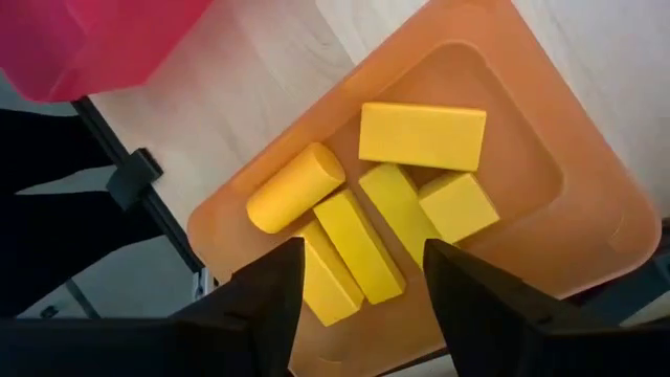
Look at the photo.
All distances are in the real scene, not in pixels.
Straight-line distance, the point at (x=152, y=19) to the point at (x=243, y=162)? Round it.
Looks like 10 cm.
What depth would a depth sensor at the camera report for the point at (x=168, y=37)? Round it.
Around 22 cm.
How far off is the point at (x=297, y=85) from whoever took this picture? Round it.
I'd say 22 cm.
